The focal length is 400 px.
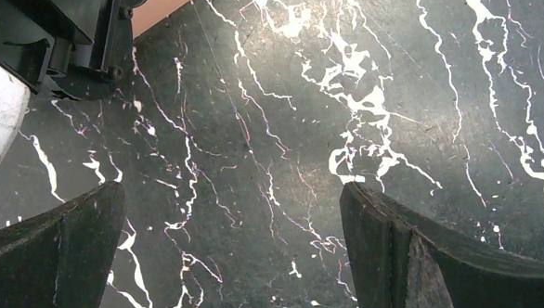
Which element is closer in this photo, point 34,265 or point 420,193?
point 34,265

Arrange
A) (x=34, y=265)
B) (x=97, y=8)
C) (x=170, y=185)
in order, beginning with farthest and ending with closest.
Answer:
1. (x=170, y=185)
2. (x=97, y=8)
3. (x=34, y=265)

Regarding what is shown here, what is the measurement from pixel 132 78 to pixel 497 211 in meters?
0.307

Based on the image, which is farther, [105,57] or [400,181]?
[400,181]

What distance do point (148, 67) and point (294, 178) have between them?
0.143m

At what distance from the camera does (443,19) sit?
29.8cm

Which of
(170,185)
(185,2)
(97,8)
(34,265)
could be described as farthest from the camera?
(170,185)

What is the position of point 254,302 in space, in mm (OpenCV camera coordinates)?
(-15, 127, 345)

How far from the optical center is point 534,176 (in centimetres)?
32.3

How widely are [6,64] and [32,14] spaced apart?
18 millimetres

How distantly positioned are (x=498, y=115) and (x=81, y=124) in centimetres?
32.5

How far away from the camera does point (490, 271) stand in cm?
6.7

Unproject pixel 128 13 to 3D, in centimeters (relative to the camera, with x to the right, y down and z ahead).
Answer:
(-5.9, -5.7, 15.9)

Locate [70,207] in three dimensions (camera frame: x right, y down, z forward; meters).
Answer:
(-0.056, 0.015, 0.110)

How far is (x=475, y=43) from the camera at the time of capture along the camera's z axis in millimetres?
302

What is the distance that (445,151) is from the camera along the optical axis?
0.319 m

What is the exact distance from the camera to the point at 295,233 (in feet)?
1.090

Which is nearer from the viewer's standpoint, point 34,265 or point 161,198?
point 34,265

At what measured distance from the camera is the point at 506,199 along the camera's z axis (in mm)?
327

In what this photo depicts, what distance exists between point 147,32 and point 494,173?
0.952 ft

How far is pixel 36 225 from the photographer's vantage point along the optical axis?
0.095m

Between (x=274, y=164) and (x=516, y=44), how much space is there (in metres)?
0.201

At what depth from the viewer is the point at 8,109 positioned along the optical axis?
9.8 centimetres
